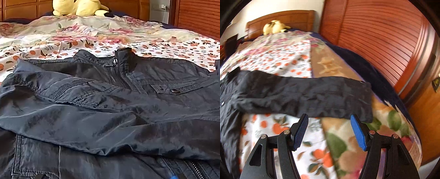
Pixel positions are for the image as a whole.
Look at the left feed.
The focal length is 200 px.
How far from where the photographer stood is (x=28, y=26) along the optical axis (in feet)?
4.33

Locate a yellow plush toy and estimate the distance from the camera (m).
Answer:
(78, 0), 1.465 m

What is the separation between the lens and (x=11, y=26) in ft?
4.32

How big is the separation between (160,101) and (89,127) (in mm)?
137

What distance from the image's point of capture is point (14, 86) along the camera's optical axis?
12.32 inches

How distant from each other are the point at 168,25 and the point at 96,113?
1421mm

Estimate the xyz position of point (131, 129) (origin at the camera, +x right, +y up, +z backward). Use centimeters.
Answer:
(2.3, -4.3, -21.6)

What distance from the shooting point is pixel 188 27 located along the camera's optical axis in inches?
56.17

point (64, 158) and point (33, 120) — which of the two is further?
point (33, 120)

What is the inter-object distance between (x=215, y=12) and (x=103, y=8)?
2.802 feet

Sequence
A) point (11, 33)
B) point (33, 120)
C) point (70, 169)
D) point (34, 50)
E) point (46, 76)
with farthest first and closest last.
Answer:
1. point (11, 33)
2. point (34, 50)
3. point (46, 76)
4. point (33, 120)
5. point (70, 169)

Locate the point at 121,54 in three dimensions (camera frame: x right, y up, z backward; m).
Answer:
(0.030, 0.087, -0.505)

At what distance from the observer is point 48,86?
33.7 cm

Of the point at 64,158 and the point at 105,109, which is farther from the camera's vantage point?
the point at 105,109

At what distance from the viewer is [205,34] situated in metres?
1.24

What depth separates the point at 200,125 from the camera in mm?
213

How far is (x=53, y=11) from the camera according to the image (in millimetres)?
1564

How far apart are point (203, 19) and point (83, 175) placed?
1.38 m
